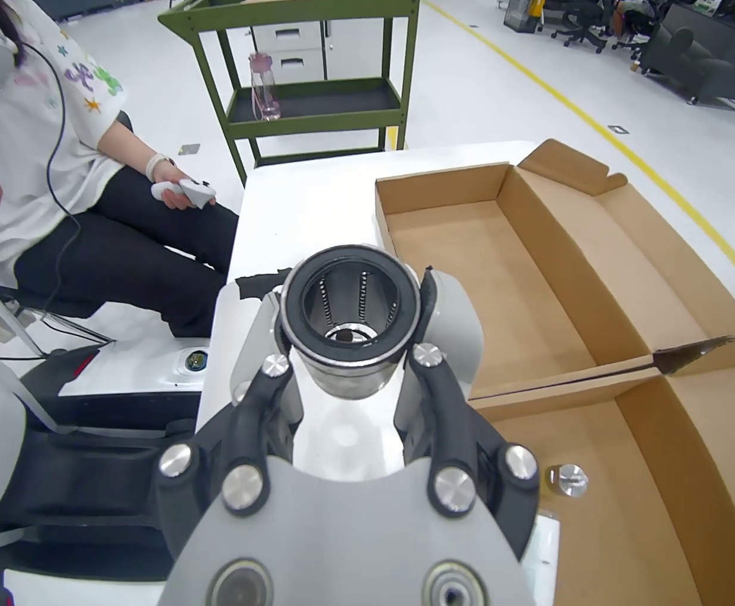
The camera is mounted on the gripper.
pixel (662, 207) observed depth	123.4 cm
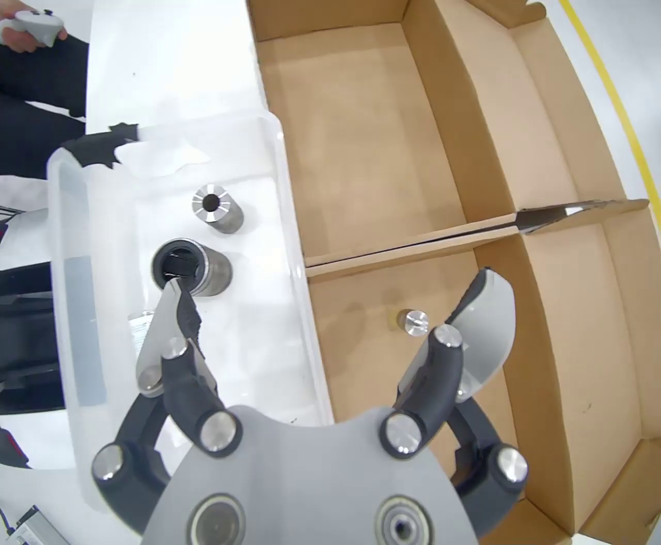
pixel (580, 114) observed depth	30.9 cm
